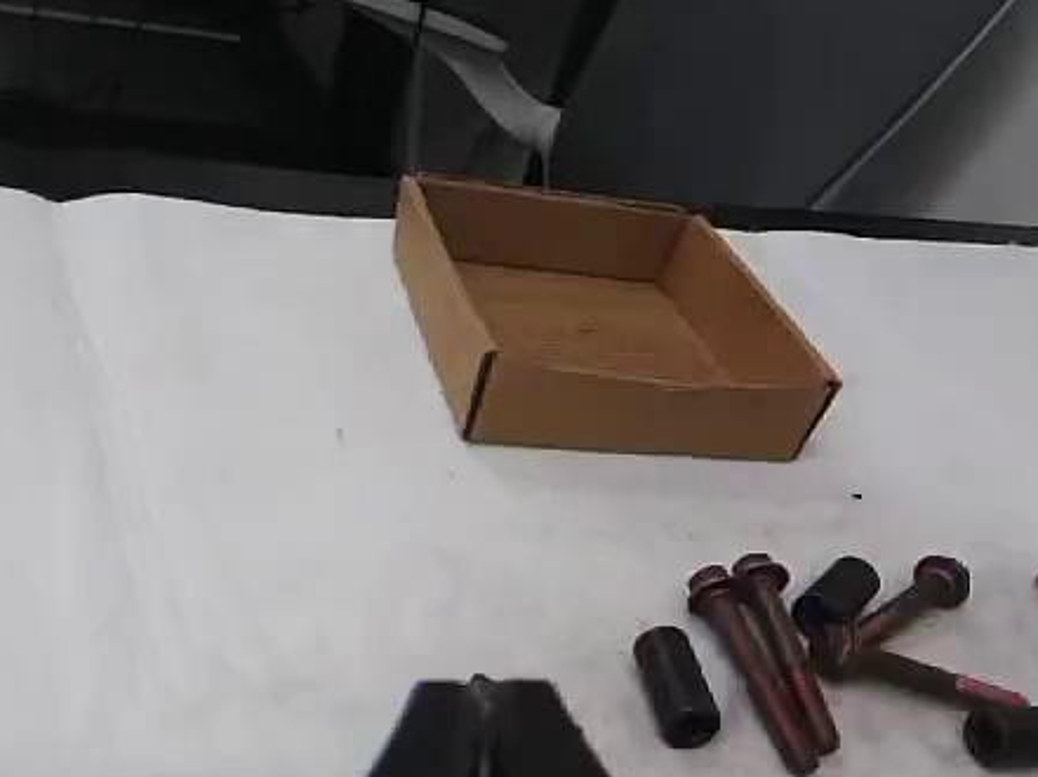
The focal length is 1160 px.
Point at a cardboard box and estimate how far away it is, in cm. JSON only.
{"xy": [584, 321], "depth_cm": 52.9}
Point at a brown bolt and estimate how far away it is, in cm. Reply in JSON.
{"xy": [761, 575], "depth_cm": 37.8}
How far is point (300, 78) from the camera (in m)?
2.574
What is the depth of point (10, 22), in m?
2.595
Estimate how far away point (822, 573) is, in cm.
41.4
